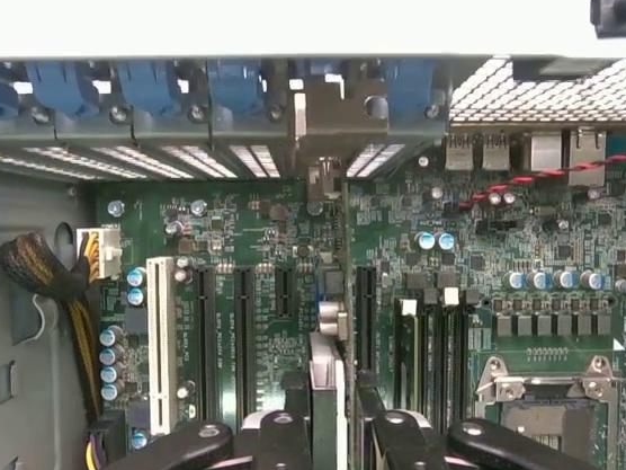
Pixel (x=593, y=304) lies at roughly 23 cm from the camera.
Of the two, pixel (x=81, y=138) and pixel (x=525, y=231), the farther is pixel (x=525, y=231).
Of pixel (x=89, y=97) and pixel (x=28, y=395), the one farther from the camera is pixel (x=28, y=395).
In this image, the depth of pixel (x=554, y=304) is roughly 23 cm.
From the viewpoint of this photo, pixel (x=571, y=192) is 23 cm away.
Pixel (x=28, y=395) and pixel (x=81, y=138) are 12 cm apart.
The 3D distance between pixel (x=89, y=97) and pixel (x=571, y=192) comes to 22 cm.
